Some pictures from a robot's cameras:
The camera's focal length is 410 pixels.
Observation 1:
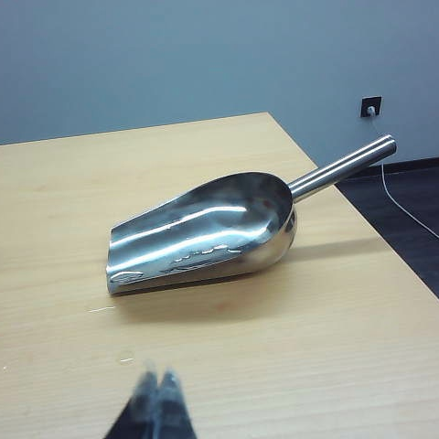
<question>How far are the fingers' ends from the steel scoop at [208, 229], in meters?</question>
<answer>0.274</answer>
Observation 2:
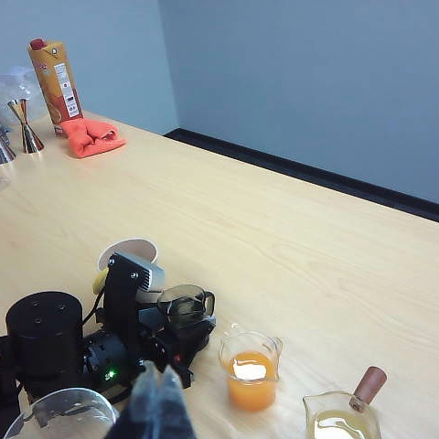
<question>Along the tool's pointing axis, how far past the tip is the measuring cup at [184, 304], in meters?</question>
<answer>0.300</answer>
